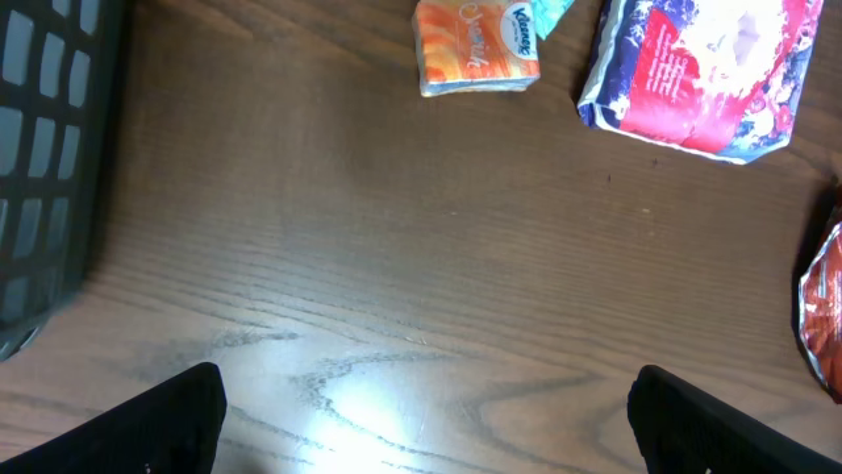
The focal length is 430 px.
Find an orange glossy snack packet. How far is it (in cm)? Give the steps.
Position in the image: (475, 34)
Endpoints: (417, 48), (535, 41)
Span in the image = sqrt((535 - 417)**2 + (48 - 41)**2) = 118 px
Real span ~ 7.3 cm
Depth = focal length * real span / span in the image = 430 * 7.3 / 118 = 26.6 cm
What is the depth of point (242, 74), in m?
0.27
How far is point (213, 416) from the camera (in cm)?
9.5
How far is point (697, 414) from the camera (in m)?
0.07
